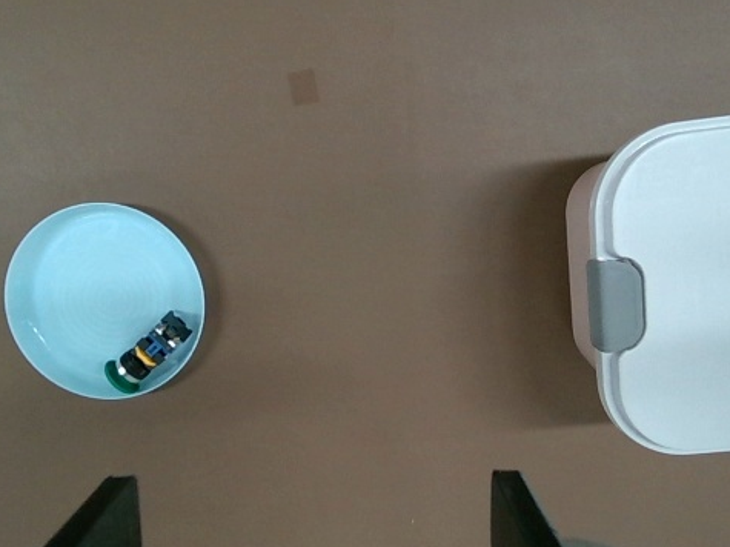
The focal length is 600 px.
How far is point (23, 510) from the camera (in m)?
0.593
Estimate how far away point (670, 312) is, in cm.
40.9
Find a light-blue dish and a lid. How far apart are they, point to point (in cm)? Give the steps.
Light-blue dish: at (97, 274), depth: about 55.9 cm
Lid: at (715, 271), depth: about 40.6 cm
Offset in the image plane: about 49.1 cm
Depth offset = 55.9 - 40.6 = 15.3 cm
Distance = sqrt(offset in the image plane^2 + depth offset^2) = sqrt(49.1^2 + 15.3^2) = 51.4 cm
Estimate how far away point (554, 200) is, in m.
0.554
